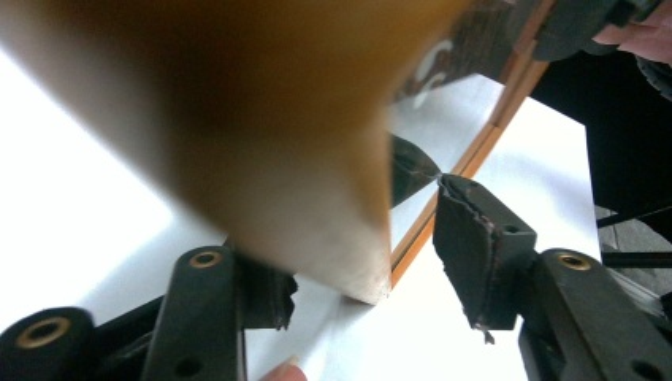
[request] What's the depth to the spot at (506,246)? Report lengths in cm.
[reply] About 7.3 cm from the camera.
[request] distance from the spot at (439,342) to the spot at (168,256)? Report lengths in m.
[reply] Looks like 0.131 m.
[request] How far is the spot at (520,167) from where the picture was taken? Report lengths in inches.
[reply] 11.2 in or so.
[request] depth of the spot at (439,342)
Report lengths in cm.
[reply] The depth is 16.1 cm.
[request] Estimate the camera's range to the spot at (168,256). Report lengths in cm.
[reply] It's roughly 15.3 cm from the lens.
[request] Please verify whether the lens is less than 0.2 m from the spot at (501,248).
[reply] yes
